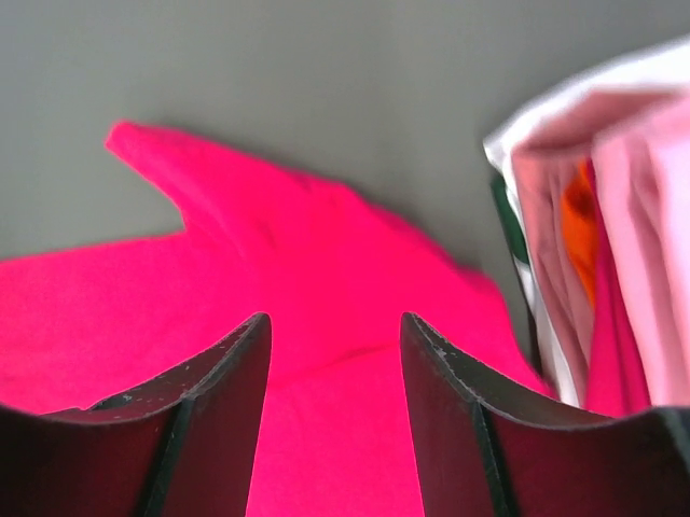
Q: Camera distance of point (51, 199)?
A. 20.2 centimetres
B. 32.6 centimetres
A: B
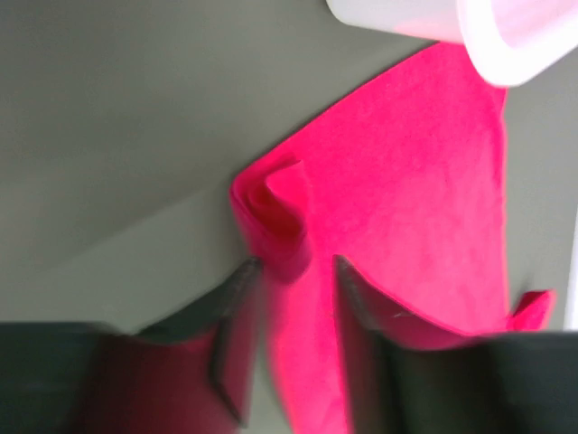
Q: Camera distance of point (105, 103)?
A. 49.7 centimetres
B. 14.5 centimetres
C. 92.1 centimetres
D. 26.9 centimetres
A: B
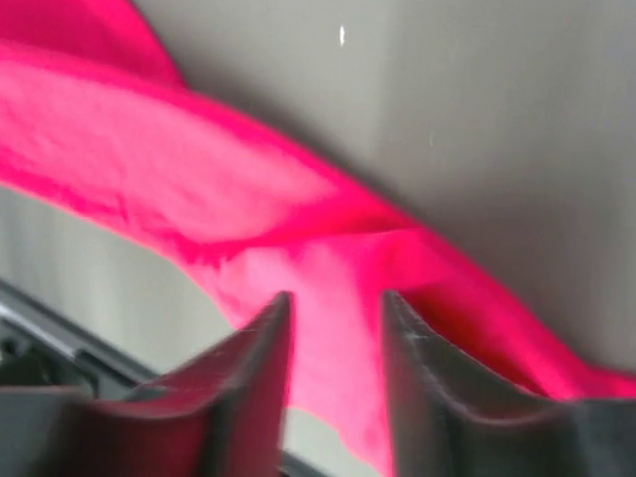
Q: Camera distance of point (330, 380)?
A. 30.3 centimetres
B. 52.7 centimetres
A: A
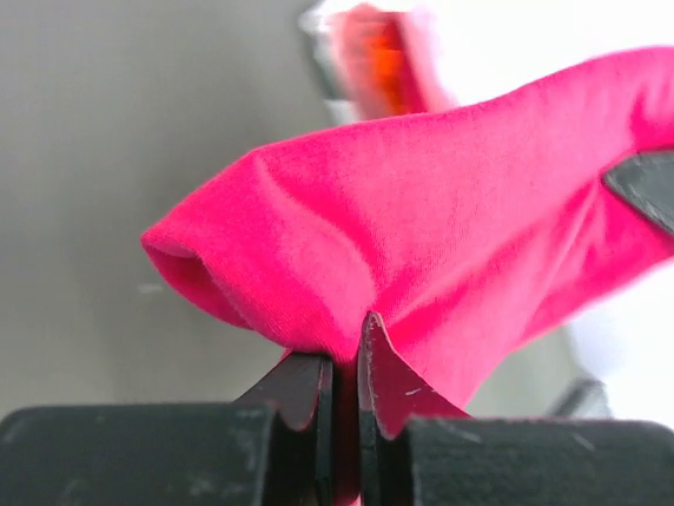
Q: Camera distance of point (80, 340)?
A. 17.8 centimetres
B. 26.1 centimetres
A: B
